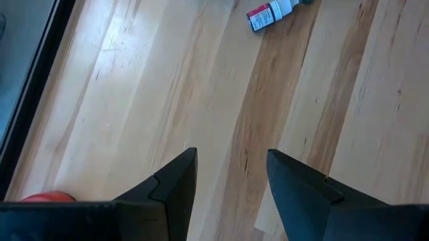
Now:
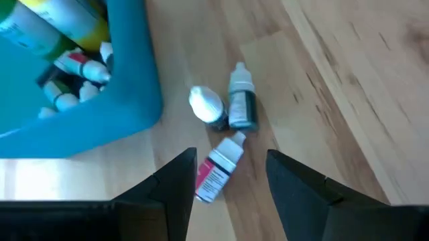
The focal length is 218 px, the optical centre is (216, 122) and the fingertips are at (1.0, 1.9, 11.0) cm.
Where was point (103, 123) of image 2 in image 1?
out of view
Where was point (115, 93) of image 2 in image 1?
out of view
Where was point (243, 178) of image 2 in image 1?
[281, 30]
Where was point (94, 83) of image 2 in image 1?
out of view
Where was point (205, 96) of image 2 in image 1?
out of view
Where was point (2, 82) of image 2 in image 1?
out of view
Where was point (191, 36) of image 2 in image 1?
out of view
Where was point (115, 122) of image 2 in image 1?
out of view
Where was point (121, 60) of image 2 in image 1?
out of view
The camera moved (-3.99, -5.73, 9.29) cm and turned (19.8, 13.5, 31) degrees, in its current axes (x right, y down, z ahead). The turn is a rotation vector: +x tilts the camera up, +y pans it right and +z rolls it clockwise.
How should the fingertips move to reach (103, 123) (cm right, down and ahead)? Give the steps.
Same point in image 1: out of view, so can't triangulate
Estimated depth ~ 14.5 cm
Right of the camera = (x - centre x) * depth / focal length = (103 - 216) * 14.5 / 218 = -7.5 cm
Down from the camera = (y - centre y) * depth / focal length = (123 - 122) * 14.5 / 218 = 0.1 cm
From the fingertips = (right, down, depth) - fingertips = (-7.5, 0.1, 14.5) - (1.0, 1.9, 11.0) = (-8.5, -1.8, 3.5) cm
Would closing now pinch that exact spot? no
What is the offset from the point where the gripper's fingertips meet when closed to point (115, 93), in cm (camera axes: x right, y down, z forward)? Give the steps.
Same point in image 1: out of view, so can't triangulate
Estimated depth ~ 12.7 cm
Right of the camera = (x - centre x) * depth / focal length = (115 - 216) * 12.7 / 218 = -5.9 cm
Down from the camera = (y - centre y) * depth / focal length = (93 - 122) * 12.7 / 218 = -1.7 cm
From the fingertips = (right, down, depth) - fingertips = (-5.9, -1.7, 12.7) - (1.0, 1.9, 11.0) = (-6.9, -3.6, 1.7) cm
Would closing now pinch that exact spot? no
